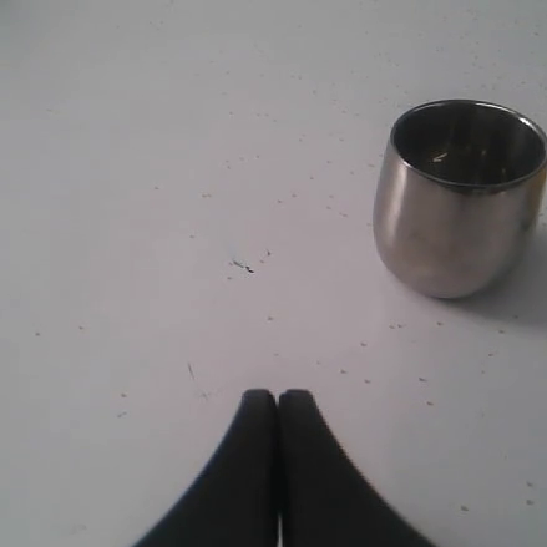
Q: The small steel cup at [464, 171]: how wide? Answer in metres. Just the number.
A: 0.069
